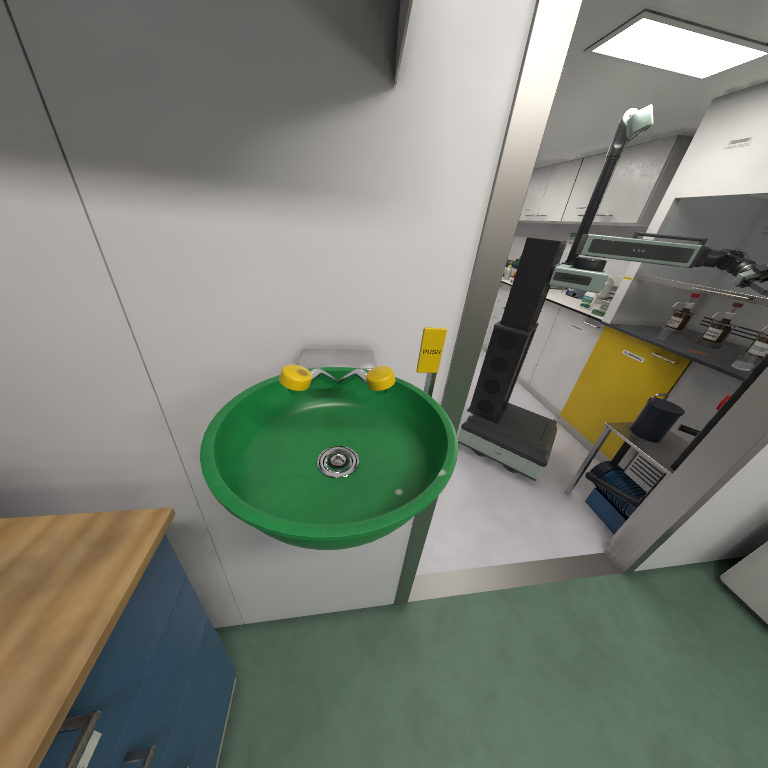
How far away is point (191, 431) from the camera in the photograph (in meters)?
0.596

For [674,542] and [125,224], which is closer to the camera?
[125,224]

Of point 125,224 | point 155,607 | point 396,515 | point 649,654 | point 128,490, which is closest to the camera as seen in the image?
point 396,515

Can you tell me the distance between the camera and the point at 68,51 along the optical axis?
1.035 ft

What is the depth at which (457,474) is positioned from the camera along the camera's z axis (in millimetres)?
1835

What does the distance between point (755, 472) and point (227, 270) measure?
1.845m

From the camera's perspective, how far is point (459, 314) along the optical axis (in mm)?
549

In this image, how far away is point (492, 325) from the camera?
3.544 m

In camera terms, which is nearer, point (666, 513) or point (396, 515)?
point (396, 515)

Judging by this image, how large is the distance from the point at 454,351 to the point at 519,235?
434.3 cm

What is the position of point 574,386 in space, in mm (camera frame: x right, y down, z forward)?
(1564, 21, 2276)

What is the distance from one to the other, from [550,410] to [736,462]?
1.648m

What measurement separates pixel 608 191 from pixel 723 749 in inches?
128.45

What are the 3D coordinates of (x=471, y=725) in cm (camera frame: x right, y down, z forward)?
(28.7, 112.0, 90.9)

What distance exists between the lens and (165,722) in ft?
1.724

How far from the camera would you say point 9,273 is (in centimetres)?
41.1

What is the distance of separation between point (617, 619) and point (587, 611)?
0.122m

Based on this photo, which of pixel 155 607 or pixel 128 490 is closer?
pixel 155 607

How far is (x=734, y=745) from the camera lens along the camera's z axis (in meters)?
0.924

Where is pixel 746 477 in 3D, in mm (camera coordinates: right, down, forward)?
(1389, 358, 1062)

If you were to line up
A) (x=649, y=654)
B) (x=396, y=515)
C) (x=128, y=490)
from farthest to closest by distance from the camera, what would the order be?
(x=649, y=654)
(x=128, y=490)
(x=396, y=515)

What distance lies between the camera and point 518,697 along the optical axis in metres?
0.974

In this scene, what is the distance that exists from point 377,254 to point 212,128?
26.6 centimetres
